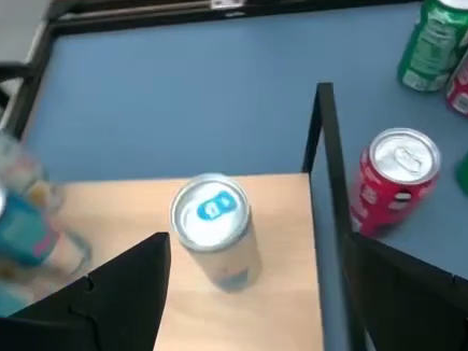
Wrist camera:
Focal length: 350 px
In the camera's view, shifting the gripper which way, right or left, would widen the sideways gap to the green can located at <454, 11>?
a) left b) right
a
If the red can located at <401, 157> slid a bit leftward in the camera's view, would the room between it and the gripper become smaller or larger?
a) smaller b) larger
a
Reading the picture as a north-up map, is the red can located at <401, 157> further south than the green can located at <454, 11>?
a) yes b) no
a
To drag the red can located at <401, 157> away from the centre of the photo, which way should it be pulled, right or left?
a) left b) right
b
